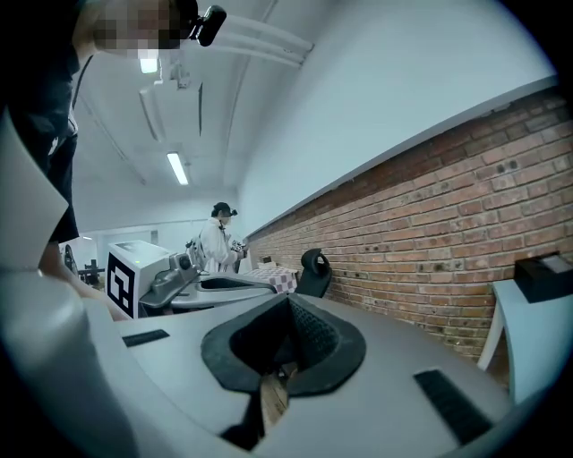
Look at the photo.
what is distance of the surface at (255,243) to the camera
Around 316.0 centimeters.
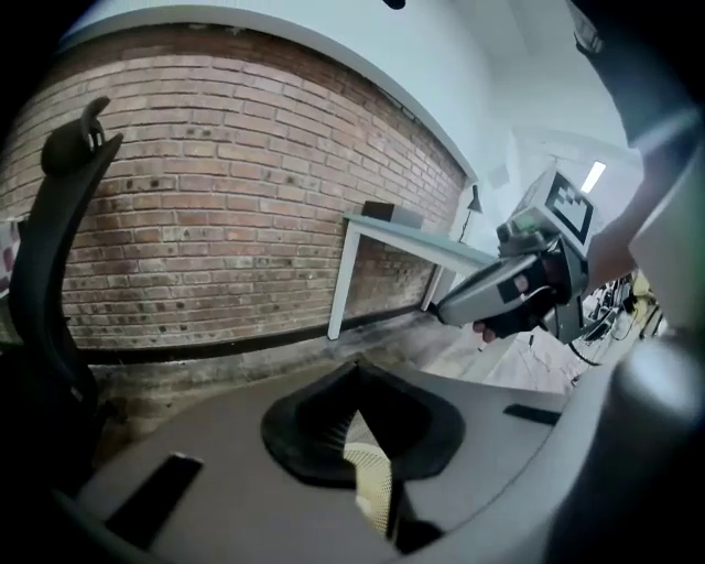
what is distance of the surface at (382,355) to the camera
Around 100.2 centimeters.
